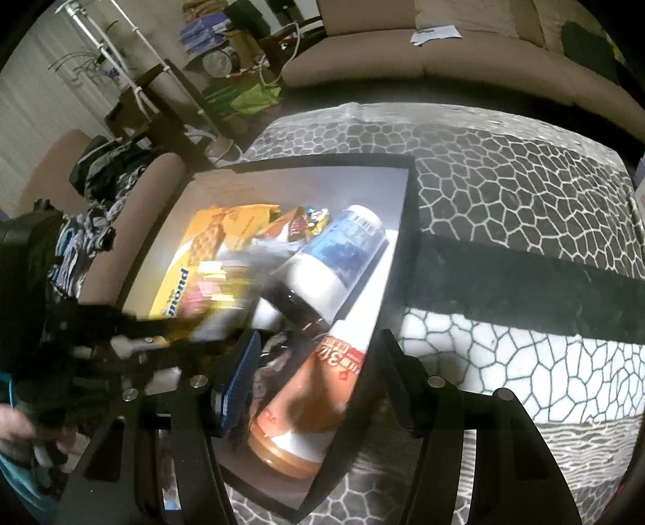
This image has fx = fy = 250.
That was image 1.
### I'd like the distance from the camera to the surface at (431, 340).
Roughly 0.221 metres

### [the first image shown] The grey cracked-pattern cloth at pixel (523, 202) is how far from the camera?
Roughly 0.237 metres

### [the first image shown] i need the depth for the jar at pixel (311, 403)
Roughly 0.170 metres

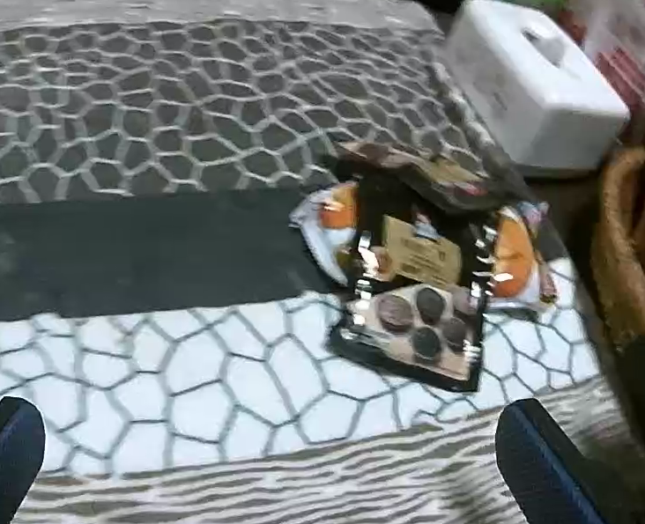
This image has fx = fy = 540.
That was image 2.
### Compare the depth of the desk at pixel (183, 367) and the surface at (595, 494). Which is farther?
The desk at pixel (183, 367)

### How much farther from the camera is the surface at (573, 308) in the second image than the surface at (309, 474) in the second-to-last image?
0.244 metres

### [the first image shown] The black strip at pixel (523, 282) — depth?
Roughly 0.203 metres

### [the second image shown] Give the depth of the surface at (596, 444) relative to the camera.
Roughly 0.321 metres

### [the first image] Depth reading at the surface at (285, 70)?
Roughly 0.845 metres

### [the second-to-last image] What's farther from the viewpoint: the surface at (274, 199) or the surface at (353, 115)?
The surface at (353, 115)

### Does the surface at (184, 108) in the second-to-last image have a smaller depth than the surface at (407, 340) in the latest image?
No

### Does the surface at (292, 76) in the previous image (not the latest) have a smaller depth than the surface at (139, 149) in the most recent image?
No

